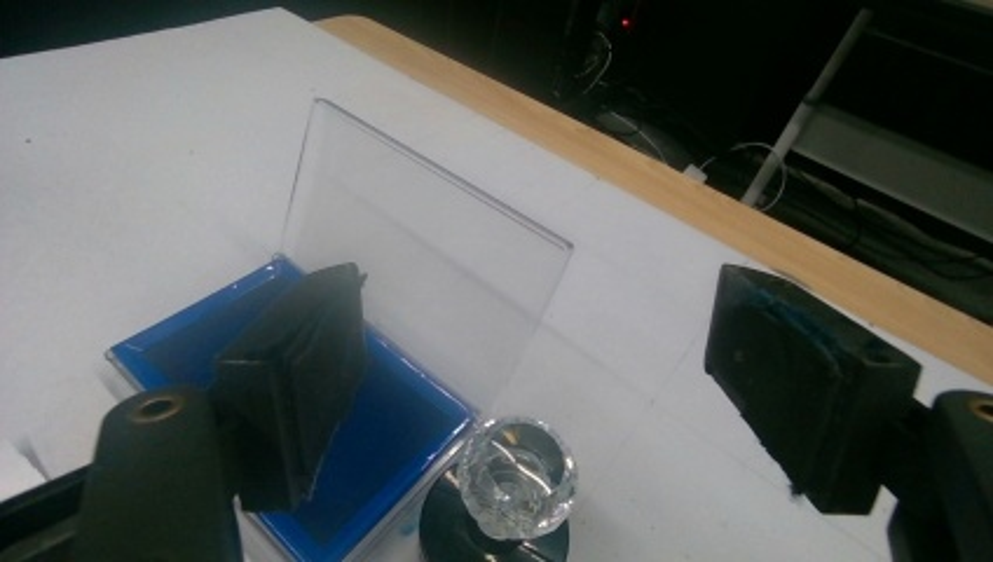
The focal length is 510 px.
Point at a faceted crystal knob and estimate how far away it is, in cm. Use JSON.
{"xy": [516, 462], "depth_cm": 14.2}
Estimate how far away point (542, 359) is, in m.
0.258
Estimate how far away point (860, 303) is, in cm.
35.5
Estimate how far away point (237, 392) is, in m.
0.065
